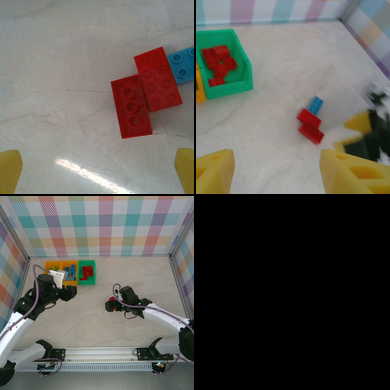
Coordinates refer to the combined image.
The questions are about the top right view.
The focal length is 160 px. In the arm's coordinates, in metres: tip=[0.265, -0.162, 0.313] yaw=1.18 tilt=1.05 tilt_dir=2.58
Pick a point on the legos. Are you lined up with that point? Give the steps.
Legos: at (310, 121)
Going straight down, the gripper lands at: (237, 187)
Error right in the picture ≈ 0.177 m
Error up in the picture ≈ 0.162 m
Picture right, in the arm's axes = (cos(yaw), sin(yaw)) = (cos(1.18), sin(1.18)) = (0.381, 0.925)
Picture up, in the arm's axes = (-sin(yaw), cos(yaw)) = (-0.925, 0.381)
Move = error right * picture right + error up * picture up = 0.177 * (0.381, 0.925) + 0.162 * (-0.925, 0.381) = (-0.082, 0.225) m
Target = tip + move = (0.265, -0.162) + (-0.082, 0.225) = (0.183, 0.063) m
Length of the move = sqrt((-0.082)^2 + 0.225^2) = 0.239 m
Lined up (within 0.02 m)? 0.239 >= 0.02, so no
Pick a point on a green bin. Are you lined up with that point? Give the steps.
Green bin: at (229, 87)
Going straight down, the gripper lands at: (237, 187)
Error right in the picture ≈ -0.050 m
Error up in the picture ≈ 0.218 m
Picture right, in the arm's axes = (cos(yaw), sin(yaw)) = (cos(1.18), sin(1.18)) = (0.381, 0.925)
Picture up, in the arm's axes = (-sin(yaw), cos(yaw)) = (-0.925, 0.381)
Move = error right * picture right + error up * picture up = -0.050 * (0.381, 0.925) + 0.218 * (-0.925, 0.381) = (-0.221, 0.037) m
Target = tip + move = (0.265, -0.162) + (-0.221, 0.037) = (0.044, -0.125) m
Length of the move = sqrt((-0.221)^2 + 0.037^2) = 0.224 m
Lined up (within 0.02 m)? 0.224 >= 0.02, so no
